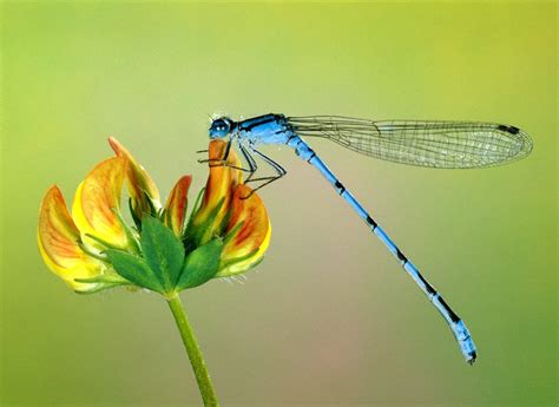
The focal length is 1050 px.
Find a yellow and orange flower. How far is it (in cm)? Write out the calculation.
Location: (113, 232)
Edges: (38, 232), (264, 211)
Apparent size = √((264 − 38)² + (232 − 211)²) = 227 px
Actual size ≈ 1.9 cm
Distance from the camera = focal length × actual size ÷ apparent size = 1050 × 1.9 ÷ 227 = 8.8 cm
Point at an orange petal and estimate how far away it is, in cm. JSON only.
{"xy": [63, 242], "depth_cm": 8.8}
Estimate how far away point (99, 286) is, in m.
0.09
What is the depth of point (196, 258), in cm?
8.4
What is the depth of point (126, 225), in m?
0.09
